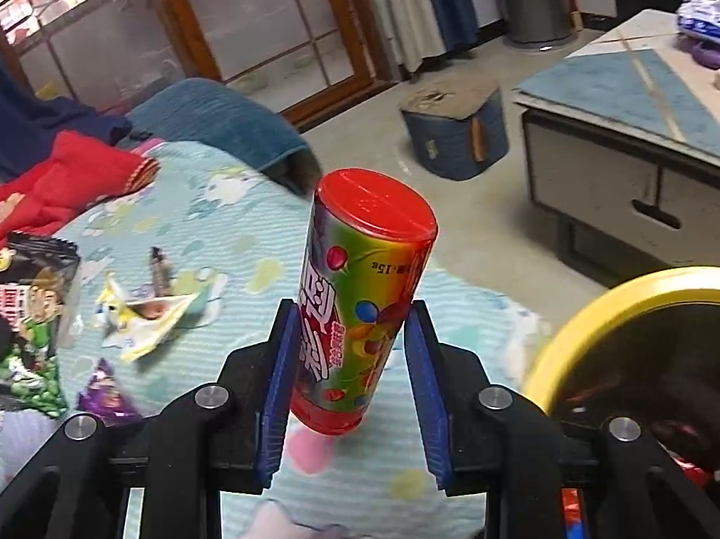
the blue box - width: 31.9 cm
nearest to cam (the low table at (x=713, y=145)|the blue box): the low table
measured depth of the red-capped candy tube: 10.6 cm
